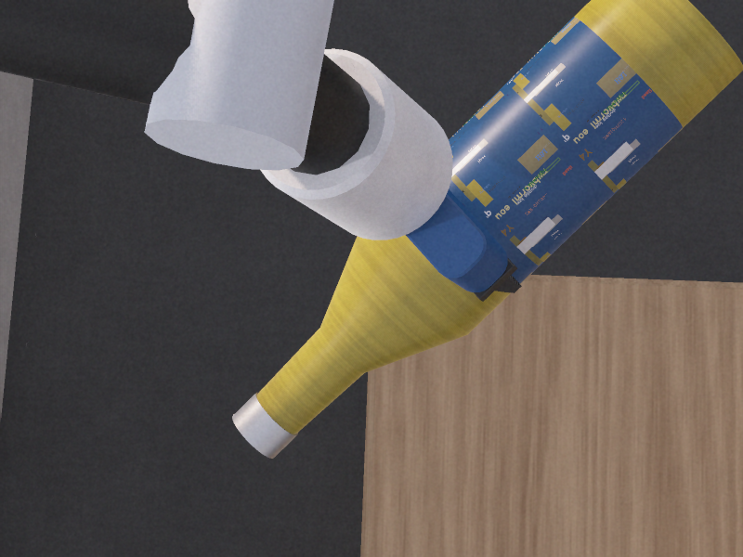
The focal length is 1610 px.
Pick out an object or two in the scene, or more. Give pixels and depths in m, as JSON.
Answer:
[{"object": "bottle", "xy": [514, 189], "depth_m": 0.760}]

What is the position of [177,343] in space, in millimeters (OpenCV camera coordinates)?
(-193, 64, 1608)

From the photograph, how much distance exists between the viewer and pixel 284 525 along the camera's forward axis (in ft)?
5.16

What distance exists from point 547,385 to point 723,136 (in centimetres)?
60.3

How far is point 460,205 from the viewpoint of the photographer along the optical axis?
70.1cm

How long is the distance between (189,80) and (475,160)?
25.0cm

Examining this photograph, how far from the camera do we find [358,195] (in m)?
0.63

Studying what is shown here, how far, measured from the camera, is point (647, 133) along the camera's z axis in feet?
2.50

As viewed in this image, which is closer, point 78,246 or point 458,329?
point 458,329

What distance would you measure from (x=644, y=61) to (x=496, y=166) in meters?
0.08

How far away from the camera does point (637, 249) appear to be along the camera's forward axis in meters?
1.62

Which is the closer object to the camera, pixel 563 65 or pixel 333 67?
pixel 333 67

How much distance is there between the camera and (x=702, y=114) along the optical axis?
5.418ft

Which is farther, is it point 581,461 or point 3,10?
point 581,461

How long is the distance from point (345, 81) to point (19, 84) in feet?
3.47

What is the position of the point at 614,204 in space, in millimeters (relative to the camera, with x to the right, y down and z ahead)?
(246, -75, 1634)

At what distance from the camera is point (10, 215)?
159.0 cm

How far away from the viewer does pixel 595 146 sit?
75.7cm
